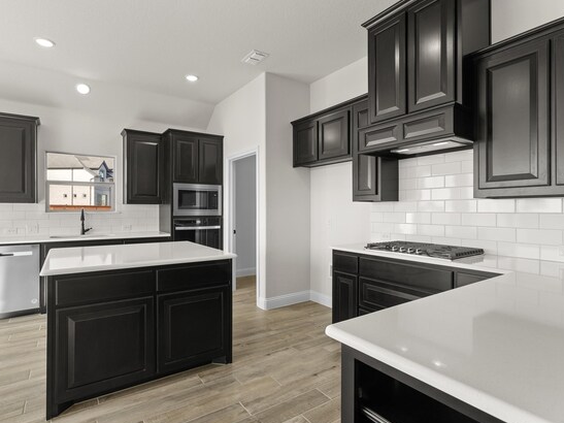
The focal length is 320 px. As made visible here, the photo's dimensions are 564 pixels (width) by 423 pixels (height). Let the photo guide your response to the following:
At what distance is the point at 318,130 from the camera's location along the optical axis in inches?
155

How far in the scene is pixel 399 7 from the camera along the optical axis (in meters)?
2.58

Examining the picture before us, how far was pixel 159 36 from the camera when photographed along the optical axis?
3.21m

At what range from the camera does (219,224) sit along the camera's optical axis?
4.97 meters

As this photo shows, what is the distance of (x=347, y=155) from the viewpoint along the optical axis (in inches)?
142

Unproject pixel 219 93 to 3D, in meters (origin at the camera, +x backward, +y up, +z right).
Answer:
(-4.84, 1.79, -0.96)

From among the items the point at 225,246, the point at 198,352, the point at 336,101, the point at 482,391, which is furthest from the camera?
the point at 225,246

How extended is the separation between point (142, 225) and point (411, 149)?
162 inches

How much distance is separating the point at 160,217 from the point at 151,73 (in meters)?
2.21

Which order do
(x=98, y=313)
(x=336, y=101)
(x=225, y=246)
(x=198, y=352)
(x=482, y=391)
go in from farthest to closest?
(x=225, y=246) → (x=336, y=101) → (x=198, y=352) → (x=98, y=313) → (x=482, y=391)

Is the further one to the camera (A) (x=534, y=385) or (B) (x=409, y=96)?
(B) (x=409, y=96)

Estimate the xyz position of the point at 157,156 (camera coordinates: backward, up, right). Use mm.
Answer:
(-4905, 857, -1946)

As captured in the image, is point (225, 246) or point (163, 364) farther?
point (225, 246)

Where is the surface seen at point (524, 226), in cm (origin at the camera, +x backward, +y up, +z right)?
(-245, -11, 175)

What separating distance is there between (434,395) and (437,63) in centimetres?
237

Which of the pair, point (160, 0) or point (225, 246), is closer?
point (160, 0)

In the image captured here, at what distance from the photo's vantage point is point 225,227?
16.4ft

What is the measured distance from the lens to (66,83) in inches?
161

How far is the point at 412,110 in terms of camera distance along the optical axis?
99.5 inches

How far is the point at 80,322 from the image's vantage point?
197 centimetres

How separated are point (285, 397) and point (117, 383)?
3.71 feet

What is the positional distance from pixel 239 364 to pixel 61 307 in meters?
1.40

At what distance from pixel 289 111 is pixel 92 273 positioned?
10.4 ft
